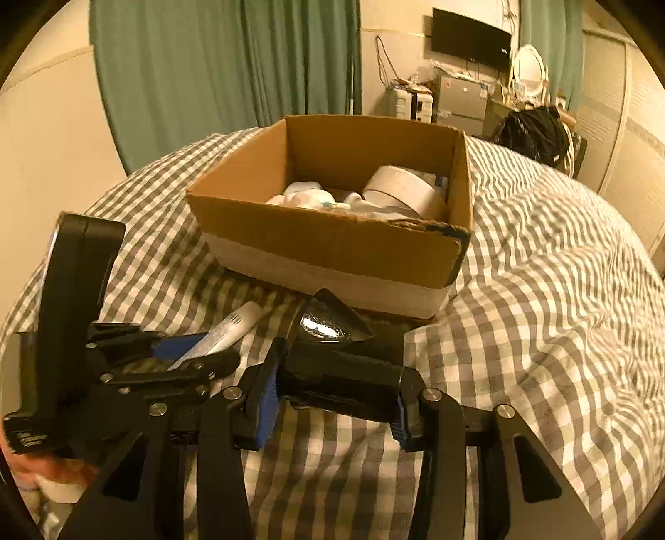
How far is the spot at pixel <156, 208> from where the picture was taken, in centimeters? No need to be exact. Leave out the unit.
25
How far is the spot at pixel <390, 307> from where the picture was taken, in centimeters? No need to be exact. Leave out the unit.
19
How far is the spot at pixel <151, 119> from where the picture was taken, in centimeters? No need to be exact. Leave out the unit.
73
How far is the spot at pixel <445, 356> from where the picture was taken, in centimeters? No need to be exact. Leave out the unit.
15
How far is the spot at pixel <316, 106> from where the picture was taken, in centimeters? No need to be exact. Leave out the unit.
193
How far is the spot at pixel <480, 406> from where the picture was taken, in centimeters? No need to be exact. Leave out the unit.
11
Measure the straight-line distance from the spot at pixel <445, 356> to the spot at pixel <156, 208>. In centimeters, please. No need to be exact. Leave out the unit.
33
